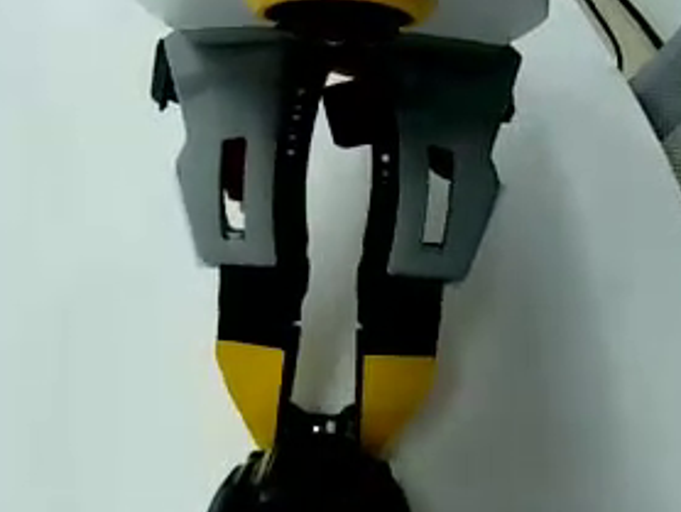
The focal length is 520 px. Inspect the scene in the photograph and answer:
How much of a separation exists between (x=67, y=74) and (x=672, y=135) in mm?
416

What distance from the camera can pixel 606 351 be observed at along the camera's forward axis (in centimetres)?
20.1

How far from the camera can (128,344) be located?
0.638ft

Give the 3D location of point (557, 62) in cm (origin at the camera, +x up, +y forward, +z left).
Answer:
(14.1, 32.6, -15.1)

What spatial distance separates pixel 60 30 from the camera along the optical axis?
0.355 meters

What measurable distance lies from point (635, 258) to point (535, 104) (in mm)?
115

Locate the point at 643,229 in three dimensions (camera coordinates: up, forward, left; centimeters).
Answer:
(2.1, 24.2, -16.0)

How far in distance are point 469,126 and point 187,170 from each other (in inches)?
2.93

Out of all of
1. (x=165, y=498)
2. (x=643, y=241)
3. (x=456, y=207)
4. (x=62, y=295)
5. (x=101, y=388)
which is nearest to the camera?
(x=456, y=207)

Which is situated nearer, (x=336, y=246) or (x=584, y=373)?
(x=584, y=373)

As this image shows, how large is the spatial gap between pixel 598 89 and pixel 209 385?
0.308 meters

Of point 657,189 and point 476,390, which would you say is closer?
point 476,390

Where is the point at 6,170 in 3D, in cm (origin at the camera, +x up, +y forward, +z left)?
(5.9, 25.7, 19.2)

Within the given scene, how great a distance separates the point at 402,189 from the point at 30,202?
0.209 meters

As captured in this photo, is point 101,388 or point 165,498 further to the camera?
point 101,388

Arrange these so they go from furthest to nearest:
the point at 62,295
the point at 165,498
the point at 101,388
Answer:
the point at 62,295, the point at 101,388, the point at 165,498

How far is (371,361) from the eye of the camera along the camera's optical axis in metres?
0.148

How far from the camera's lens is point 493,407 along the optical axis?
18.7 centimetres

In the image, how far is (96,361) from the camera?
190mm

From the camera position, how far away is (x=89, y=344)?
0.636ft

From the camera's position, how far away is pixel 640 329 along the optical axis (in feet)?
0.682

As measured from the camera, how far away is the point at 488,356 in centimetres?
19.9

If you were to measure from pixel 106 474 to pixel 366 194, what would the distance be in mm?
165
